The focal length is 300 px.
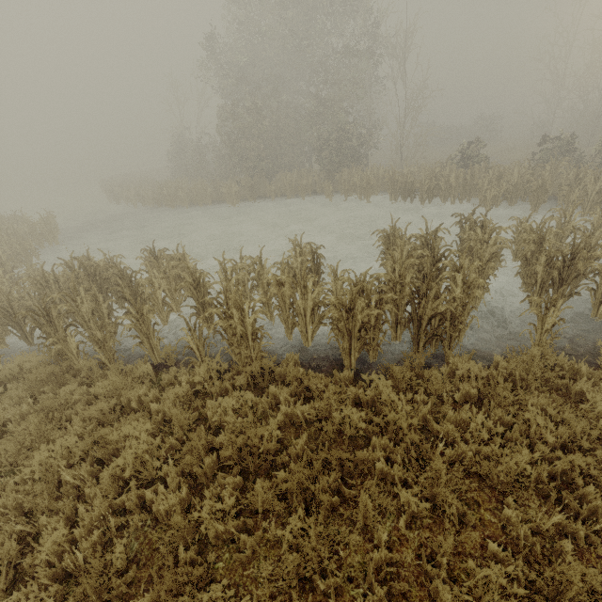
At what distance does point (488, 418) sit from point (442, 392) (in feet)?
2.40

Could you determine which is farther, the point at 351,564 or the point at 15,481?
the point at 15,481

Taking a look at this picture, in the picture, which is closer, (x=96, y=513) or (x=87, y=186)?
(x=96, y=513)

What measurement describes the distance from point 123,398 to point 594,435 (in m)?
7.48

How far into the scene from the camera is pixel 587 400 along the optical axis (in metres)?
4.84

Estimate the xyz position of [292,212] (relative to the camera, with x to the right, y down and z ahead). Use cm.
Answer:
(-57, -569, 1927)

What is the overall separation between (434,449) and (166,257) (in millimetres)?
8627

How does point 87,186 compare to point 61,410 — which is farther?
point 87,186

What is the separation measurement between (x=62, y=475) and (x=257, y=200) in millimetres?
21626

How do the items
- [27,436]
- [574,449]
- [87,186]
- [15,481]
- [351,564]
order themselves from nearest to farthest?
1. [351,564]
2. [574,449]
3. [15,481]
4. [27,436]
5. [87,186]

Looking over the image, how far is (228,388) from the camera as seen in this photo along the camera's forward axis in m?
5.73

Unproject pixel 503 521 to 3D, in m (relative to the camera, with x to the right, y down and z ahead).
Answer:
(2.36, 2.57, 3.51)

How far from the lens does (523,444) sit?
3.87 m

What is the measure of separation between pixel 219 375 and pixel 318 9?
91.3 ft

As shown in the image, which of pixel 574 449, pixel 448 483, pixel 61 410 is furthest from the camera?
pixel 61 410

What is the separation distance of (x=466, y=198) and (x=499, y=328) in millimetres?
13135

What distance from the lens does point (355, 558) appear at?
337 cm

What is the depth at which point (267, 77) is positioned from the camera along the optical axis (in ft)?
76.7

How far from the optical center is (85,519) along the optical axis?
3785mm

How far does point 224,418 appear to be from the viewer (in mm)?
4977

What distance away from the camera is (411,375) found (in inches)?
216

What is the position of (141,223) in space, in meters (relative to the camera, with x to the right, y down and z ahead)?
(-11.13, -5.42, 21.02)
